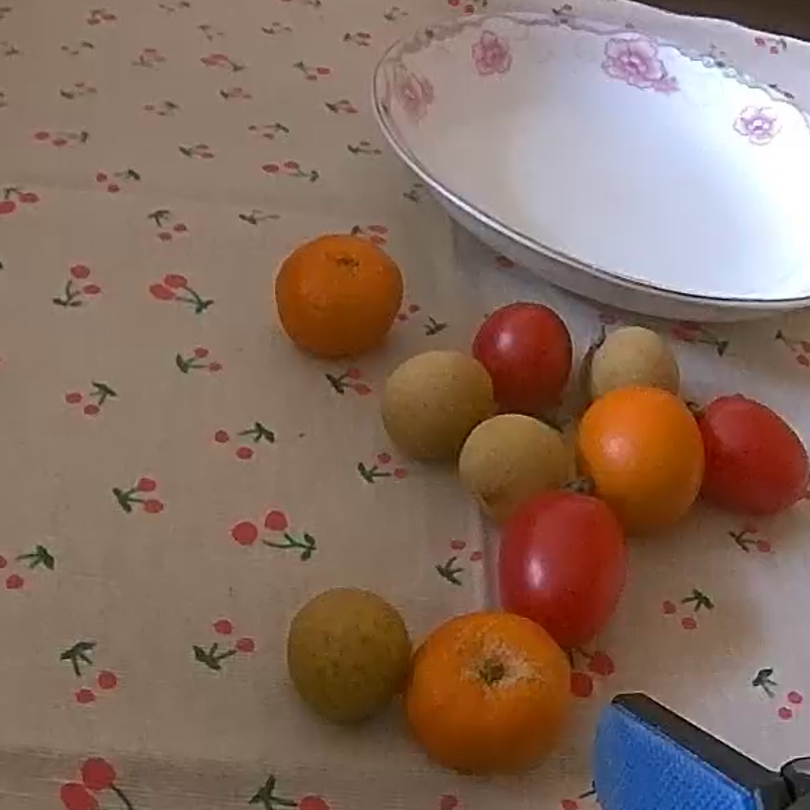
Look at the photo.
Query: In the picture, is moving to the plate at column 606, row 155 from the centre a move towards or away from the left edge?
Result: Away from
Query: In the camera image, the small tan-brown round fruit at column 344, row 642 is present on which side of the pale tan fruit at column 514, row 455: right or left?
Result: Left
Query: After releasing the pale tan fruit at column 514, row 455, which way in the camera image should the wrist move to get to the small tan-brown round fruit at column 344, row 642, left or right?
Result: Left
